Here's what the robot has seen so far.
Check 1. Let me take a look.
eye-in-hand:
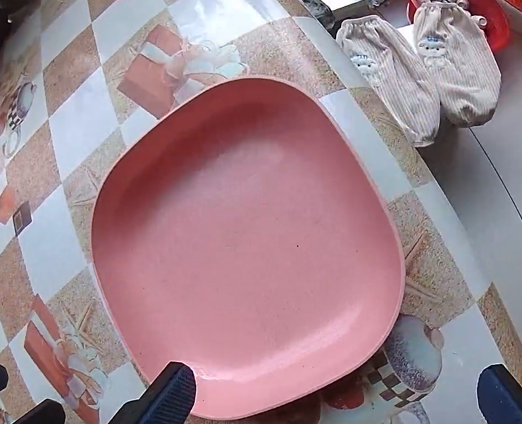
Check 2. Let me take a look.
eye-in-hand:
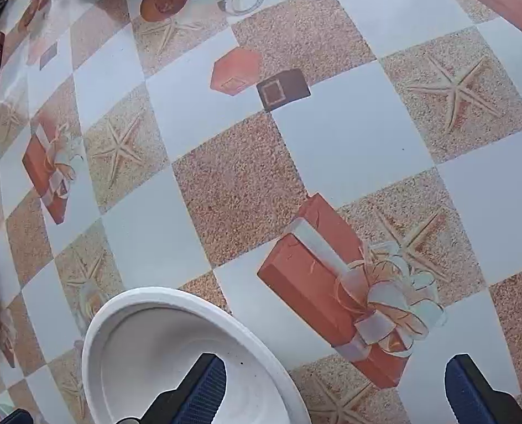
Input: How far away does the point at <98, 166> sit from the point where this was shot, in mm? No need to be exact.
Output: Roughly 233 mm from the viewpoint.
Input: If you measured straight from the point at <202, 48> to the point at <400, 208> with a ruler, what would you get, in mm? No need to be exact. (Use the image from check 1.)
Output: Roughly 57 mm.
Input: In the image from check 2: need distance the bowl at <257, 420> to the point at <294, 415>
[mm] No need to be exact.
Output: I get 59 mm.
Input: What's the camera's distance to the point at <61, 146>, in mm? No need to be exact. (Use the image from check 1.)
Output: Looks like 80 mm.
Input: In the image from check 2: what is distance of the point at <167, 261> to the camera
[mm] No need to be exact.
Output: I'd say 211 mm.
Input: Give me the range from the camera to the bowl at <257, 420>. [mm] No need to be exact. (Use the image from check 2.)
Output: The depth is 175 mm.
